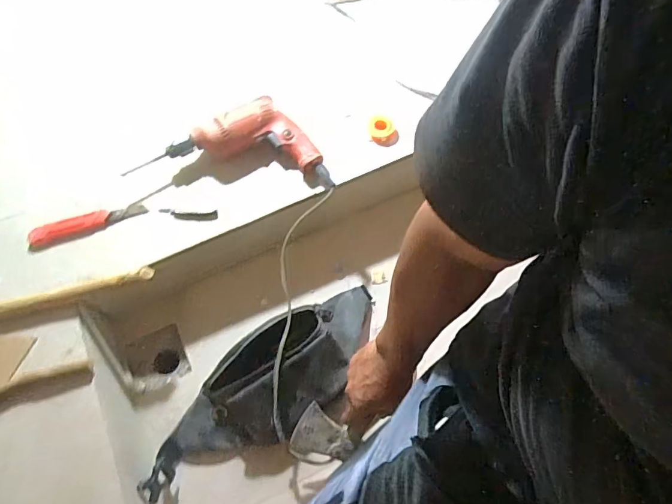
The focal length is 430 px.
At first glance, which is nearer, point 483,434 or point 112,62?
point 483,434

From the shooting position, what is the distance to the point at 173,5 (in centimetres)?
102.0

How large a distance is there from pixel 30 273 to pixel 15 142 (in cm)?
31.3

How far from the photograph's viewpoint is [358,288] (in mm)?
786

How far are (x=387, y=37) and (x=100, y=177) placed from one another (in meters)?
0.704

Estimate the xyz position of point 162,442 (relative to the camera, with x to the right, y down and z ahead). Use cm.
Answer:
(-26.4, 29.0, 64.8)

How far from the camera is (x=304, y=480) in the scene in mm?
669

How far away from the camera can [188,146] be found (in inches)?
29.67

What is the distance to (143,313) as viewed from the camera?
2.473ft

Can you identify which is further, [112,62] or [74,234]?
[112,62]

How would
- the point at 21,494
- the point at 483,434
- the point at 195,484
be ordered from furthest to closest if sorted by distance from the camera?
the point at 195,484 > the point at 21,494 > the point at 483,434

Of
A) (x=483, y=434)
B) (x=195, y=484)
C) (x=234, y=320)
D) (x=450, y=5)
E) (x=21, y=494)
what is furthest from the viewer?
(x=450, y=5)

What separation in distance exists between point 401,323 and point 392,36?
72.5cm

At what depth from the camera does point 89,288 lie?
676 millimetres

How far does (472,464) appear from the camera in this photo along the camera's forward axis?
1.262 feet

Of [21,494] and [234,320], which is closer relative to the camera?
[21,494]

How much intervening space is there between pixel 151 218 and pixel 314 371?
378 millimetres

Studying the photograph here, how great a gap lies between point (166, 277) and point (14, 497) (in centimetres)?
36.2

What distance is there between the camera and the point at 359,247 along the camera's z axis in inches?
32.59

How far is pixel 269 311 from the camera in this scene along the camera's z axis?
0.776 metres

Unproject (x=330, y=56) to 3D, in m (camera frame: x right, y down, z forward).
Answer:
(-0.013, -0.443, 0.992)

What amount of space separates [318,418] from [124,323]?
376mm

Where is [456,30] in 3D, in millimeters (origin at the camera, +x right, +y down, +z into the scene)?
(264, -487, 966)
